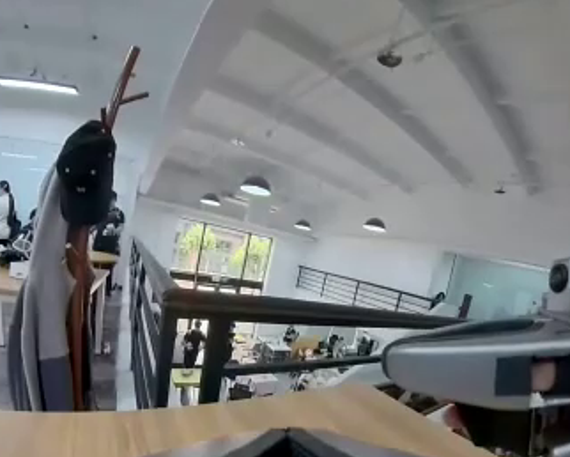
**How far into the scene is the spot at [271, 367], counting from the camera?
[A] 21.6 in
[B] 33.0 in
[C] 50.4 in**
[B] 33.0 in

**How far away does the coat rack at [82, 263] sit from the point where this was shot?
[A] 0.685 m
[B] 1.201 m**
[A] 0.685 m

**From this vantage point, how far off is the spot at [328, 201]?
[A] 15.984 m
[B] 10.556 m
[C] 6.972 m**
[C] 6.972 m

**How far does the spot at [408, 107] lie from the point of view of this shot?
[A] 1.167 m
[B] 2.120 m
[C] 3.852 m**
[C] 3.852 m

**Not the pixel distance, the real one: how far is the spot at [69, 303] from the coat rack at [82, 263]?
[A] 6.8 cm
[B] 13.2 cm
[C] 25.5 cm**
[B] 13.2 cm

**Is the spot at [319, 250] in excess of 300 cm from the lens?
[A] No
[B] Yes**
[B] Yes

